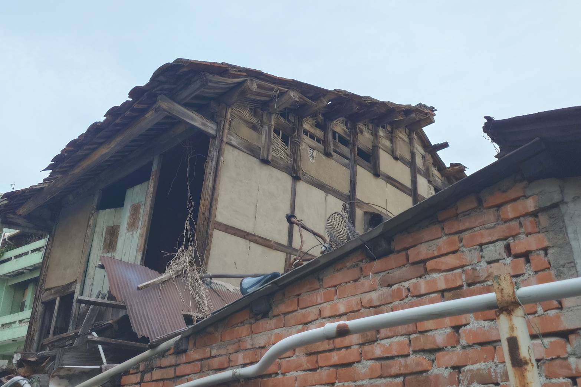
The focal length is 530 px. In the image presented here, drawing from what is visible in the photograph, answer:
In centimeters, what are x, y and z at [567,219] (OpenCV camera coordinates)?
(154, 14, 292)

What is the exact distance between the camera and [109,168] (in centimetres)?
983

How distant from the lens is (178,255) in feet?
23.7

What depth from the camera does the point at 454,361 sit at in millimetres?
3086

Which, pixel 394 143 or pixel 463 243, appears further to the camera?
pixel 394 143

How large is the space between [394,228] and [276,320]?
1.38 meters

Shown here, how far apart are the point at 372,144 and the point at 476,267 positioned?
27.3ft

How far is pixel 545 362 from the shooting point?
8.96 feet

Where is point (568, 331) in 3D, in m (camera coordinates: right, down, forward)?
(1.44, 0.71, 2.71)

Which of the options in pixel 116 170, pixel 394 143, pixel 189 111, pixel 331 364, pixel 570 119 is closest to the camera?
pixel 570 119

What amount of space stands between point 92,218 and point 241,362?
6384 mm

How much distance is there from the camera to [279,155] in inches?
364

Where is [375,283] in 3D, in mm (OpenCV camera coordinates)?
(611, 643, 3773)

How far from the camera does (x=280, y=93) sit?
9.05m

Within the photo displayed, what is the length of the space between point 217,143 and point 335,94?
8.99ft

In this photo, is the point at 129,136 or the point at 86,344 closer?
the point at 86,344

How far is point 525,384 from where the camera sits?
2168mm

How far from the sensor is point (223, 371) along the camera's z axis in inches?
176

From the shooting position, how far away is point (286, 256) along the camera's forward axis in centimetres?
855

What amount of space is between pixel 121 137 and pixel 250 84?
219cm

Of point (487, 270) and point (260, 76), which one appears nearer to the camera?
point (487, 270)

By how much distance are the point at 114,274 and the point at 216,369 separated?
2.41 meters

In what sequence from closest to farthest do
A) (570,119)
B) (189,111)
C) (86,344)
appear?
(570,119) < (86,344) < (189,111)
